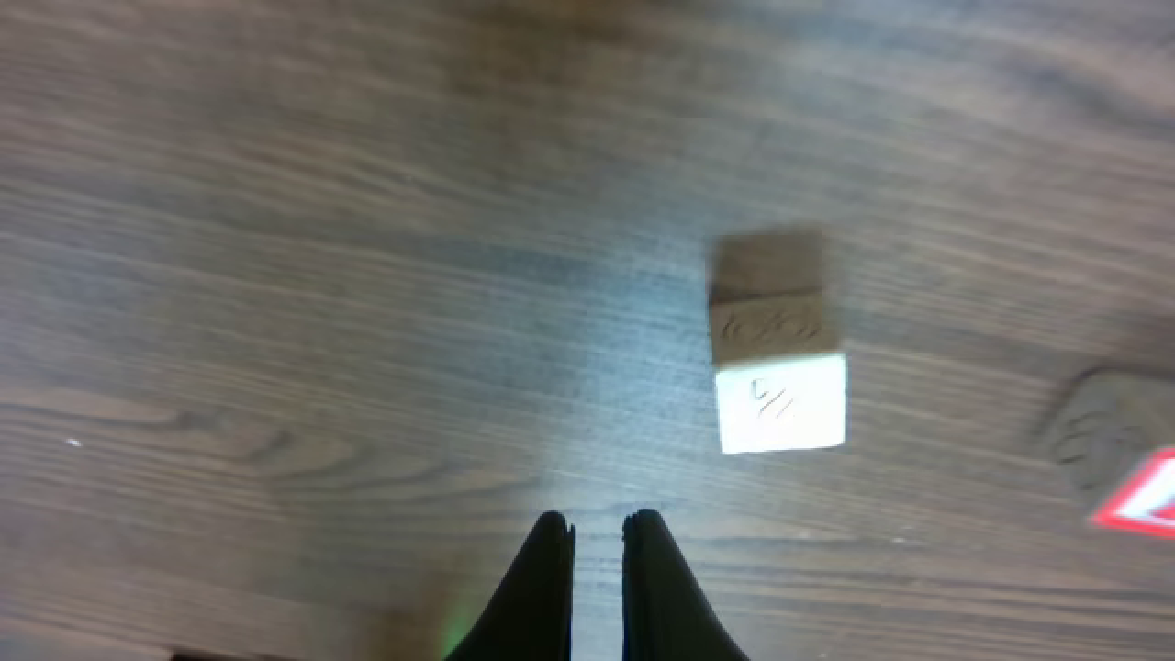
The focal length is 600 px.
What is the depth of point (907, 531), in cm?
20.9
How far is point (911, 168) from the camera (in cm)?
13.9
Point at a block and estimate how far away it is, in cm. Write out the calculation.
Location: (1111, 430)
Endpoints: (1108, 371), (1108, 527)
Apparent span = 527 − 371 = 156 px
Actual span ≈ 4.2 cm
Depth = focal length × actual span / apparent span = 600 × 4.2 / 156 = 16.2 cm
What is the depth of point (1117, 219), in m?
0.140
